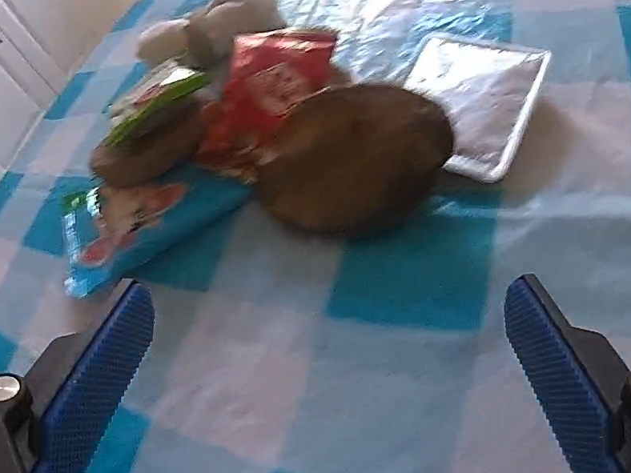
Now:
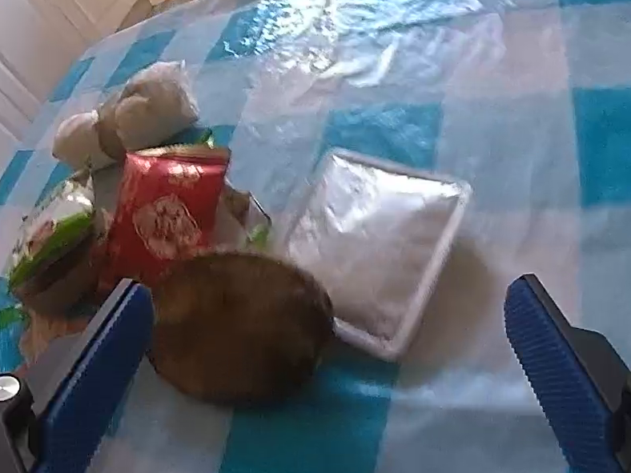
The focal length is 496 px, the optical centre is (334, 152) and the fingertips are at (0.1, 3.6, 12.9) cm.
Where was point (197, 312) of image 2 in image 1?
[322, 142]
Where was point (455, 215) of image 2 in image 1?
[540, 73]
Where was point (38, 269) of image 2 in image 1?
[135, 133]
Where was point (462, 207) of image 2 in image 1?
[545, 69]
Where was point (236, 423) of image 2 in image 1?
[349, 253]
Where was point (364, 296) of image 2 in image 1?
[469, 133]
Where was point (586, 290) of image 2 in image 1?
out of view
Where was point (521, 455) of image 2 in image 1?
[618, 252]
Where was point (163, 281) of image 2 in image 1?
[281, 127]
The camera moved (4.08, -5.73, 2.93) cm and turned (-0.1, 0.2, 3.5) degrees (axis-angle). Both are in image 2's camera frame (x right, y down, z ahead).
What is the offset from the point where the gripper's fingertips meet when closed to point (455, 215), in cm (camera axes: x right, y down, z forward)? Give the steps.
In image 1: (540, 73)
Lens distortion: large, but it mostly cancels out here
With the camera's turn undone = (540, 73) rotated by (0.1, -0.2, -3.5) degrees = (533, 60)
Shift in y = 60 − 215 = -155 px
Pixels from centre = 60 − 152 = -92 px
Depth = (focal length × move down − pixels from centre × move ahead) / shift = (496 × (-5.73) − (-92) × 2.93) / (-155) = (-2842.08 − (-269.56)) / (-155) = -2572.52 / (-155) = 16.6 cm
Right of the camera = (x − centre x) × depth / focal length = (455 − 334) × 16.6 / 496 = 4.0 cm
Down from the camera = (y − centre y) × depth / focal length = (215 − 152) × 16.6 / 496 = 2.1 cm
From the fingertips = (right, down, depth) − fingertips = (4.0, 2.1, 16.6) − (0.1, 3.6, 12.9) = (3.9, -1.5, 3.7) cm
Would the fingertips close on that exact spot? no
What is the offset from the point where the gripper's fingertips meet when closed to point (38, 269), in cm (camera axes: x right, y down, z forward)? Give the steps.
In image 1: (135, 133)
Lens distortion: too large to triangulate
Depth ≈ 18.7 cm
Right of the camera ≈ -13.2 cm
Down from the camera ≈ 5.2 cm
From the fingertips = (right, down, depth) − fingertips = (-13.2, 5.2, 18.7) − (0.1, 3.6, 12.9) = (-13.3, 1.6, 5.8) cm
Would the fingertips close on that exact spot? no
